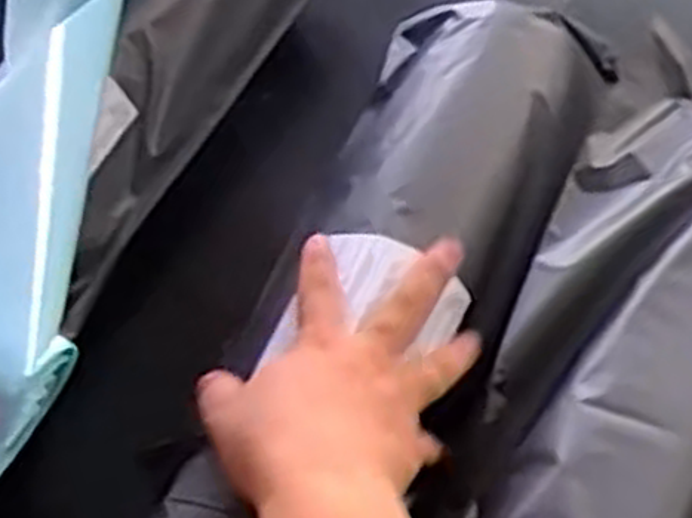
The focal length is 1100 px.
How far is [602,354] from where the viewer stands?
562mm

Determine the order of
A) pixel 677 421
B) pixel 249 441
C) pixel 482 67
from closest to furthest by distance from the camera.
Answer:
1. pixel 249 441
2. pixel 677 421
3. pixel 482 67

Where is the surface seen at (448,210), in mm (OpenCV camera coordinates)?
(56, -27, 604)

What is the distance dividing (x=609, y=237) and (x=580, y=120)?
3.94 inches

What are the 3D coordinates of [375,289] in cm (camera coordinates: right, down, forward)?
(1.5, 1.5, 57.3)

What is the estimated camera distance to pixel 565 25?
0.679 metres

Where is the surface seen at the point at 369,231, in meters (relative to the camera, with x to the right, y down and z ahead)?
(0.013, -0.015, 0.595)

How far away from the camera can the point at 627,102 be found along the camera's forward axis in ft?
2.161

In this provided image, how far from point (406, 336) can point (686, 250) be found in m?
0.164

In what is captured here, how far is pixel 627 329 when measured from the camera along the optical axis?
0.569 meters

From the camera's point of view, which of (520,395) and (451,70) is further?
(451,70)

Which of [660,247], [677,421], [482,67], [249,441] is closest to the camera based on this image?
[249,441]

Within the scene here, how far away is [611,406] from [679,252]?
101mm

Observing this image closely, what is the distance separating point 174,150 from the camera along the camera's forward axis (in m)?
0.657

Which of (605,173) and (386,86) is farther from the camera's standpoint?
(386,86)

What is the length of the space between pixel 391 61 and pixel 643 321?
0.834 feet

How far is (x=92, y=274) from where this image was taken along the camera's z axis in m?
0.628

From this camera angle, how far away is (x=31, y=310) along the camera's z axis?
0.437 m

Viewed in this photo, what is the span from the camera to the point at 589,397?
21.45 inches

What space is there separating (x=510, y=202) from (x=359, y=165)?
0.089 meters

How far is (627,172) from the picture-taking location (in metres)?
0.632

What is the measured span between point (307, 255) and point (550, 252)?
0.133m

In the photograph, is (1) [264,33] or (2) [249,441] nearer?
(2) [249,441]
